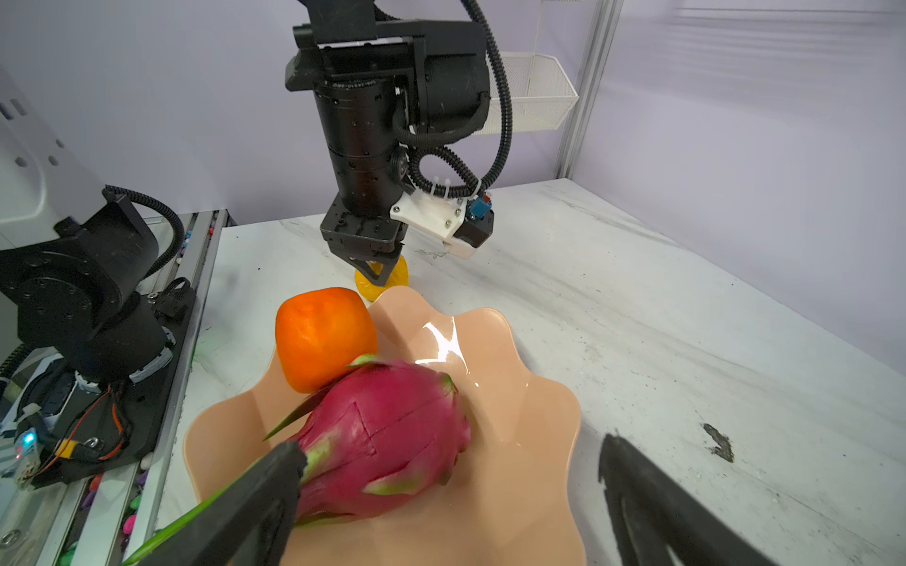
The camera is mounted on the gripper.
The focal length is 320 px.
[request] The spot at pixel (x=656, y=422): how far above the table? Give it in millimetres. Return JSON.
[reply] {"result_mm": 0}
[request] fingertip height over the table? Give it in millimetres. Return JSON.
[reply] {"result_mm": 173}
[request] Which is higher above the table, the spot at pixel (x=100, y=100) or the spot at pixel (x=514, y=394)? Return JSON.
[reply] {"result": "spot at pixel (x=100, y=100)"}
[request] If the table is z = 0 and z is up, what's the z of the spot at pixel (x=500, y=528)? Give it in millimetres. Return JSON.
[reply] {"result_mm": 25}
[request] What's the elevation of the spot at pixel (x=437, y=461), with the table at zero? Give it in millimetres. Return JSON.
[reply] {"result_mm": 81}
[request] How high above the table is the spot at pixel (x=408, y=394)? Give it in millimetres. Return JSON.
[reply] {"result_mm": 89}
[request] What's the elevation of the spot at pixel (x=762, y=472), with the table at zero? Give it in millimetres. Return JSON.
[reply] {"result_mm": 0}
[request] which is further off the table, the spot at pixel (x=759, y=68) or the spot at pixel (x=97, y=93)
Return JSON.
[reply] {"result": "spot at pixel (x=759, y=68)"}
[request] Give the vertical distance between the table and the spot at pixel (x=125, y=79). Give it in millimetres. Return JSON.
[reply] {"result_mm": 185}
